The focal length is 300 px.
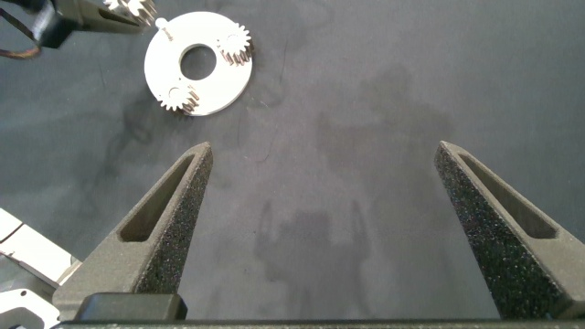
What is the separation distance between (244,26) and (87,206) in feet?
0.973

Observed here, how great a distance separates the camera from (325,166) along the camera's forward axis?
359 mm

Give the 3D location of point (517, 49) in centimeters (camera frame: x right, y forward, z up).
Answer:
(27.5, 36.6, 14.4)

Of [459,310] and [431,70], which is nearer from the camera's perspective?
[459,310]

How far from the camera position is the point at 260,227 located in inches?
13.90

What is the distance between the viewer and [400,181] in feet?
1.156

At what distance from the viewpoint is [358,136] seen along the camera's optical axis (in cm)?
36.1

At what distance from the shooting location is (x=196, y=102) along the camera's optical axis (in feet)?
1.201

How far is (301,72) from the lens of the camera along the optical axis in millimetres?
375

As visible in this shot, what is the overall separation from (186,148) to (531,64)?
43.9 centimetres

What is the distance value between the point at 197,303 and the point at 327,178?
0.693 feet

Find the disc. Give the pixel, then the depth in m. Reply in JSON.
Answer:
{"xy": [219, 87], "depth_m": 0.370}

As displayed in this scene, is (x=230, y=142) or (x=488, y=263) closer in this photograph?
(x=488, y=263)

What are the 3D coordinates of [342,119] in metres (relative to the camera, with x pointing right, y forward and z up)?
(0.056, 0.365, 0.056)

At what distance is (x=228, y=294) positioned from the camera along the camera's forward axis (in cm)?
34.4

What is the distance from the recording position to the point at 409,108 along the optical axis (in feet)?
1.190

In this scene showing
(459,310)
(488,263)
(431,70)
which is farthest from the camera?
(431,70)

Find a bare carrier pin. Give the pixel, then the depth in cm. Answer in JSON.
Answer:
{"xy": [169, 29], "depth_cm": 36.7}

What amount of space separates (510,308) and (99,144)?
43.2 centimetres

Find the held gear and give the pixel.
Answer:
(132, 7)
